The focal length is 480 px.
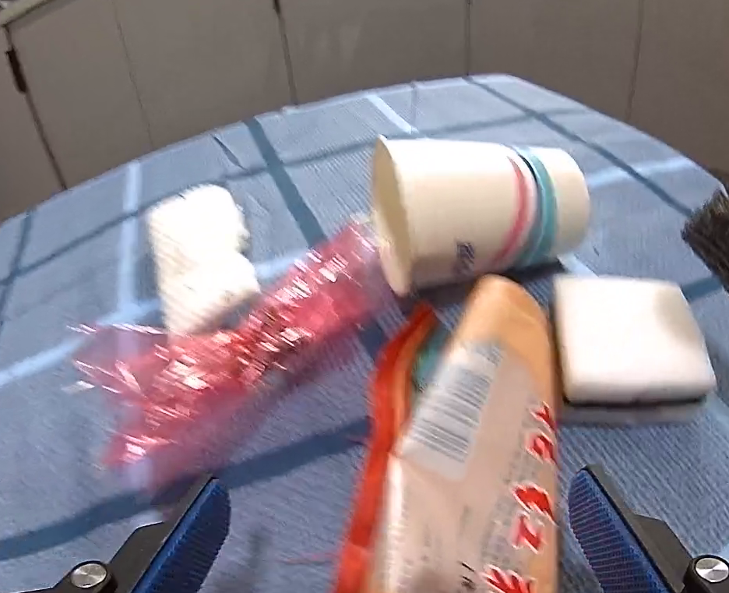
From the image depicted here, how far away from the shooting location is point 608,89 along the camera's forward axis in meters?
1.016

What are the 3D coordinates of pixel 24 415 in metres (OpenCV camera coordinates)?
(-0.165, 0.052, 0.184)

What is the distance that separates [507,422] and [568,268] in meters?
0.116

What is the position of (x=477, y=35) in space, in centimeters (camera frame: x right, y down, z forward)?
(25.0, -61.3, 98.1)

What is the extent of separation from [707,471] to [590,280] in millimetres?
85

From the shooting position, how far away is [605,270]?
212 millimetres

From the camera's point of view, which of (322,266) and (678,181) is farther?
(678,181)

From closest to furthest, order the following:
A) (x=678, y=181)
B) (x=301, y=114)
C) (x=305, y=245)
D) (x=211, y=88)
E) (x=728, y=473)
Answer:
(x=728, y=473) → (x=305, y=245) → (x=678, y=181) → (x=301, y=114) → (x=211, y=88)

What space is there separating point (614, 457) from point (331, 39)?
111.0cm

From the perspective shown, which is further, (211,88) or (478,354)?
(211,88)

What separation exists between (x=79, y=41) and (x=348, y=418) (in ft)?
4.427

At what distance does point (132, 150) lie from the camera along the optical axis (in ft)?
4.041

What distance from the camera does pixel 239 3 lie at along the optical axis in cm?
95.7

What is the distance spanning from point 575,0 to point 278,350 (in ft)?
3.697

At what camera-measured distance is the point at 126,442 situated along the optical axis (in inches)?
4.77

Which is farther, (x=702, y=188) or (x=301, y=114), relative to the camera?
(x=301, y=114)

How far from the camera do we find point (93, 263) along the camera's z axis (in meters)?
0.263

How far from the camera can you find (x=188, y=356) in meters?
0.153

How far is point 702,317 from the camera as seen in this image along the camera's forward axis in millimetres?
183

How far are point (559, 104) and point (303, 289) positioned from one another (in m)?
0.329

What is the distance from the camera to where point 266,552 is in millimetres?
131

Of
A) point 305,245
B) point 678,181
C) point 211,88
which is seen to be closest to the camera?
point 305,245

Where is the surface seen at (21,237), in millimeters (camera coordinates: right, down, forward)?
(-280, -56, 318)
